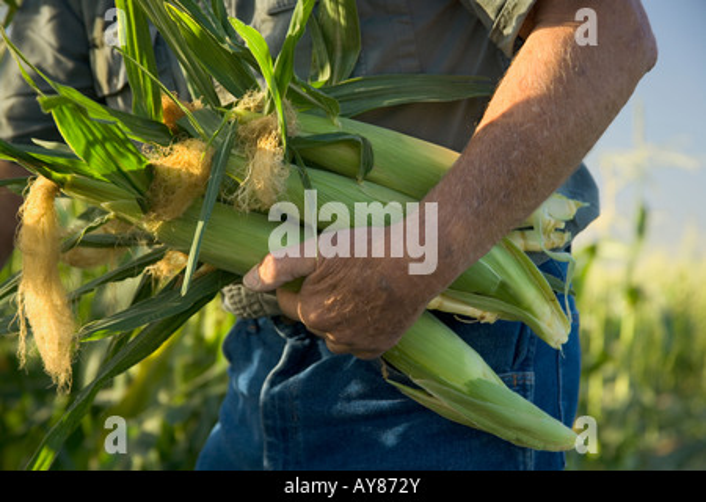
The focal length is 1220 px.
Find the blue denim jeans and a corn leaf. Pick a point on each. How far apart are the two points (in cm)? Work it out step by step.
Blue denim jeans: pixel (369, 410), depth ≈ 122.9 cm
Corn leaf: pixel (118, 367), depth ≈ 115.8 cm
Offset across the image ≈ 24.5 cm
Depth offset = 122.9 - 115.8 = 7.1 cm
Distance = sqrt(offset across the image^2 + depth offset^2) = sqrt(24.5^2 + 7.1^2) = 25.5 cm
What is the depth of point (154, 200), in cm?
106.7
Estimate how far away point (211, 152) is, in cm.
106.6
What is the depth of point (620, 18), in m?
1.051
